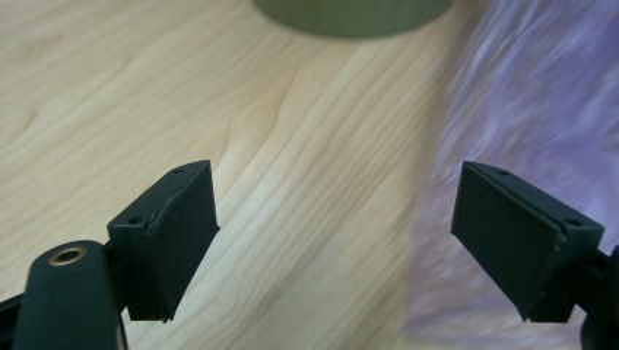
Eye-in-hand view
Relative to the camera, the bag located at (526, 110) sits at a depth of 0.174 meters.
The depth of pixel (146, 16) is 0.234 meters.
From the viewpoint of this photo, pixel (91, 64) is 0.207 meters away.
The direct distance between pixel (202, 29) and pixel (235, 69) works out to 0.052 meters.
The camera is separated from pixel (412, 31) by 0.214 meters.
